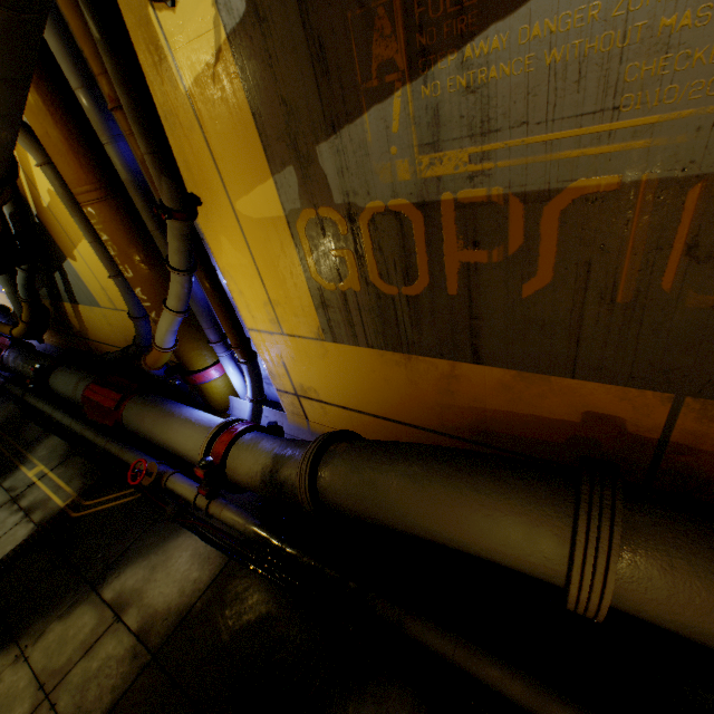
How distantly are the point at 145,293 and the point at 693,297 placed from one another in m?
5.89

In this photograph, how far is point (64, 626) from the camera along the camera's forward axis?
406 cm

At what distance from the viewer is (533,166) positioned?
2082 mm

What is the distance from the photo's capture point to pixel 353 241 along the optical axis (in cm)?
305

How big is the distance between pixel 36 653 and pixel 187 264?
4.56m

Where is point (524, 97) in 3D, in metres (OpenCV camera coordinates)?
(0.90, -1.40, 1.92)

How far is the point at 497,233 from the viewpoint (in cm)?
241

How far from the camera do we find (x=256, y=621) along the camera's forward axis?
144 inches

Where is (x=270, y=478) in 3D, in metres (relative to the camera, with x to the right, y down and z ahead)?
(-0.98, 1.37, 4.05)

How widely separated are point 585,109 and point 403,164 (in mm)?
1058

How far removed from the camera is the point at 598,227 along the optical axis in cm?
209

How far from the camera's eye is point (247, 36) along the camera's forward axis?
8.18 ft

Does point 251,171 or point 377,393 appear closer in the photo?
point 251,171

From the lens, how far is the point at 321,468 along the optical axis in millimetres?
3461

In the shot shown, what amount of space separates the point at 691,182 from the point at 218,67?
320 centimetres

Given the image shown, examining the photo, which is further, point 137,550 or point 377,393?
point 137,550

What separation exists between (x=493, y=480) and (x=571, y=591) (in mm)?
709

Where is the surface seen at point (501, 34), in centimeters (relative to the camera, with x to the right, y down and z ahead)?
(74, -165, 183)

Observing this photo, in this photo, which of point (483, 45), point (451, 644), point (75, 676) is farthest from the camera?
point (75, 676)

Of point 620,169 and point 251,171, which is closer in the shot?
point 620,169

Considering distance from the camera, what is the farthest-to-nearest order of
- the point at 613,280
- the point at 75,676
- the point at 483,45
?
the point at 75,676 → the point at 613,280 → the point at 483,45

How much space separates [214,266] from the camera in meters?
5.05

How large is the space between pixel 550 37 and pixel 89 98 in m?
4.51
